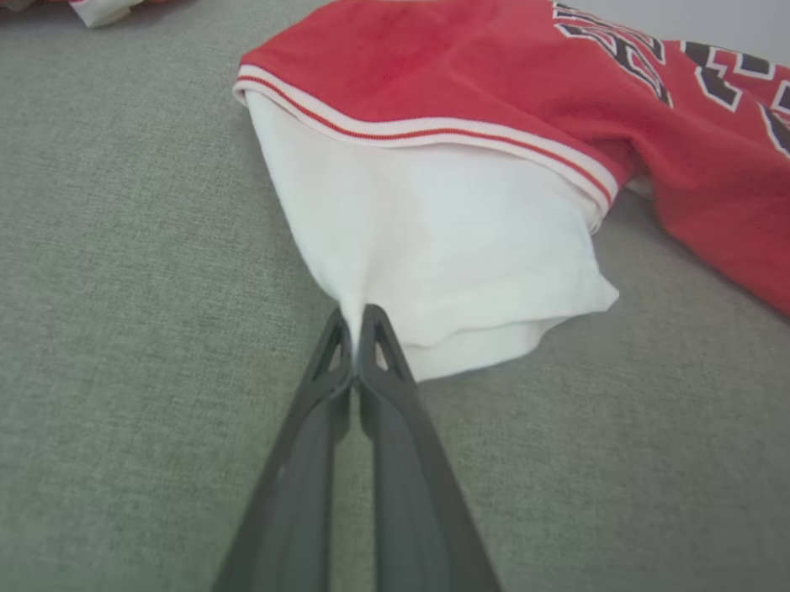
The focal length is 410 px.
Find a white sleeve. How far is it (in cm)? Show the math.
Position in the image: (435, 248)
Endpoints: (289, 223), (610, 305)
Size in the image = √((610 − 289)² + (305 − 223)²) = 331 px
Physical size ≈ 12.6 cm
Depth = focal length × physical size ÷ size in the image = 410 × 12.6 ÷ 331 = 15.6 cm
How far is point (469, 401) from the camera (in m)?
0.135
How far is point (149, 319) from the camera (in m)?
0.132
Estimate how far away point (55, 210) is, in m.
0.146
